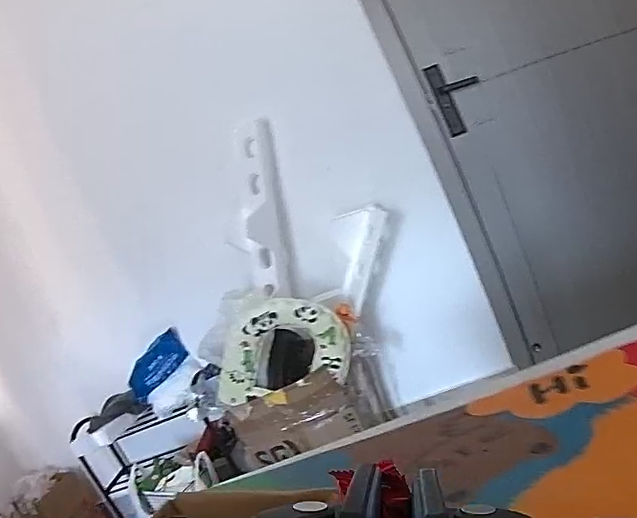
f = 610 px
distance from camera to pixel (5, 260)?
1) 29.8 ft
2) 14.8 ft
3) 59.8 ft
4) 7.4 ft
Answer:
4)
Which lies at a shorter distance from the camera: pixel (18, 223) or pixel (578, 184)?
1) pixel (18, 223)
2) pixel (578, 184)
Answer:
2)
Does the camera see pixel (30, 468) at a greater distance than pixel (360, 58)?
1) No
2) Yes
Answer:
2)
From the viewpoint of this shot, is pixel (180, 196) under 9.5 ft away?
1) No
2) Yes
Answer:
2)
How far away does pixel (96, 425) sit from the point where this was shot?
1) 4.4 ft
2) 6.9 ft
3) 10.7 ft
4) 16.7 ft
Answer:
2)
